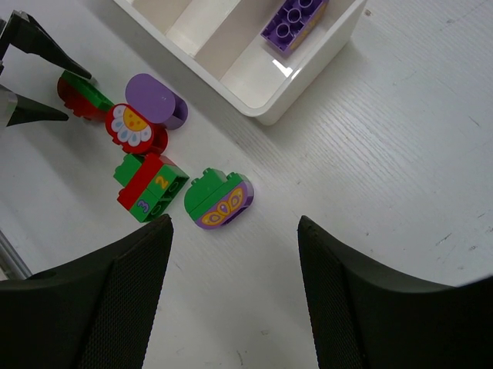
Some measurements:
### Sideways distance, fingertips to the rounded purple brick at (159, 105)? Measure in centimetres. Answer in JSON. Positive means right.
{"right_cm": -8.4}

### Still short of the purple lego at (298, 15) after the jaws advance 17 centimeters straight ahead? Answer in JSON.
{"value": true}

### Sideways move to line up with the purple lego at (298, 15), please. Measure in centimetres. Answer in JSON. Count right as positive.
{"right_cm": 5.5}

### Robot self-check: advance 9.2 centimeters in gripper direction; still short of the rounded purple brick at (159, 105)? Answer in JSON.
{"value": true}

